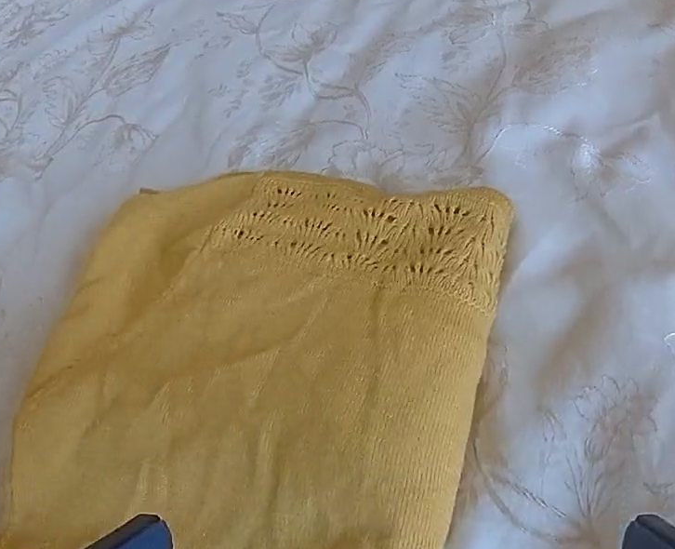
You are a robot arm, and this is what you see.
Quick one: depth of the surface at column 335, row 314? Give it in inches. about 10.7 inches
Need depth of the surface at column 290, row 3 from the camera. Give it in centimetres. about 45.3 centimetres
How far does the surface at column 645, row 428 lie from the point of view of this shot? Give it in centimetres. about 22.7 centimetres
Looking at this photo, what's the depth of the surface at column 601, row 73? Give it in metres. about 0.346 metres
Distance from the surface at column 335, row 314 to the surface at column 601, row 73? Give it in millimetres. about 205 millimetres
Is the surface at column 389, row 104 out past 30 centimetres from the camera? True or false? true
